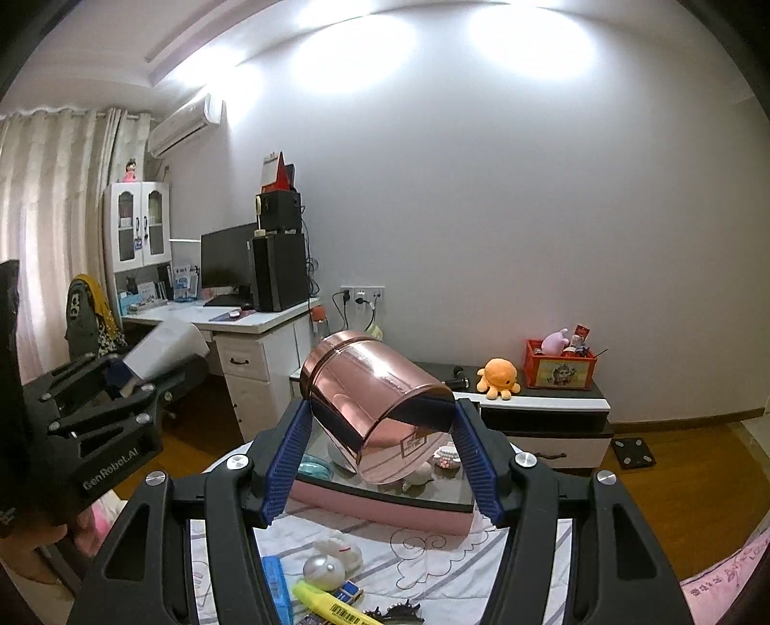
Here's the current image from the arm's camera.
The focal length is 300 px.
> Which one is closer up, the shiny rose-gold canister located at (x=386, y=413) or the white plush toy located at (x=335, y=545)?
shiny rose-gold canister
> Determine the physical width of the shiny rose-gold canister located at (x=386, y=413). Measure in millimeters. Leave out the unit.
39
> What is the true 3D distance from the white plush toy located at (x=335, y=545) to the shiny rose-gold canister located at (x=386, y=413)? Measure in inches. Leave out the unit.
9.6
